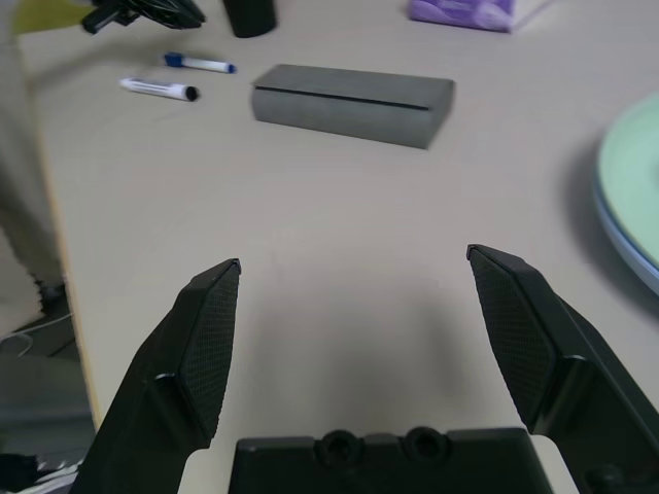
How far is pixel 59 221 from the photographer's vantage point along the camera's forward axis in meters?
0.30

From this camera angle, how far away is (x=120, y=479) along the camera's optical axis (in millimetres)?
65

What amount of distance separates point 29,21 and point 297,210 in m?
0.97

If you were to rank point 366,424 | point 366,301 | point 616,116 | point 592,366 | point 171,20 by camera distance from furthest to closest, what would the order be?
point 171,20
point 616,116
point 366,301
point 366,424
point 592,366

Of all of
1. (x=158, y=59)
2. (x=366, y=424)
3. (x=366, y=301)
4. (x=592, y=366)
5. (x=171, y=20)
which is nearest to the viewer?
(x=592, y=366)

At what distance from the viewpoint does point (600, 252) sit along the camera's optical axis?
0.715 feet

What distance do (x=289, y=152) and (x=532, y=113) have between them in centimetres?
19.3

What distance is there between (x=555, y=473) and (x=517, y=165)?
0.639 ft

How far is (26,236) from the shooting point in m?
1.17

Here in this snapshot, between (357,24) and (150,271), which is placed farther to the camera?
(357,24)

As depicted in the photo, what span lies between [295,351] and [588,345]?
0.14m

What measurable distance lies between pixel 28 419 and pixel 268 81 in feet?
1.18

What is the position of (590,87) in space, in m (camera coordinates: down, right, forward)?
(-0.130, 0.218, 0.328)

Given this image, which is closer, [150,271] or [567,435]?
[567,435]

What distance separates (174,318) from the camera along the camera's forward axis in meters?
0.09

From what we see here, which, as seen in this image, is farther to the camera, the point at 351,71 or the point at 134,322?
the point at 351,71

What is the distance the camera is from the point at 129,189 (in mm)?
316

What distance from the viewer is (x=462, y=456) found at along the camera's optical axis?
0.190 ft

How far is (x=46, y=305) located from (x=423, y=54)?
4.436ft

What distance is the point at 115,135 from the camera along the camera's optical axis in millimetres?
383

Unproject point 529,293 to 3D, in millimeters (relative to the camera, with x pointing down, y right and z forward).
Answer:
(11, 47, 93)

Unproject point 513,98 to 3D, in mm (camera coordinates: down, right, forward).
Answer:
(-123, 156, 332)

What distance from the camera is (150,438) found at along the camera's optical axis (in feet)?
0.25
